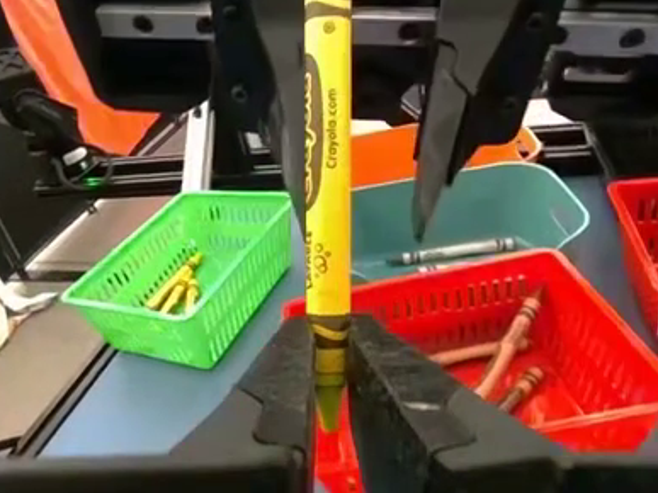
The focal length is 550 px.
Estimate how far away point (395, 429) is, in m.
0.074
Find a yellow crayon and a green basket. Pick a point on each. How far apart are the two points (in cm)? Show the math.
Yellow crayon: at (335, 2), depth ≈ 9.4 cm
Green basket: at (230, 225), depth ≈ 45.6 cm
Gap in the image plane ≈ 5.1 cm
Depth gap = 45.6 - 9.4 = 36.2 cm
Straight-line distance = sqrt(gap in the image plane^2 + depth gap^2) = sqrt(5.1^2 + 36.2^2) = 36.6 cm
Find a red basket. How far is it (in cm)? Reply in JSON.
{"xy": [607, 391], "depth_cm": 24.7}
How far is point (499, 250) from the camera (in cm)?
39.2
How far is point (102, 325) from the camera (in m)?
0.374
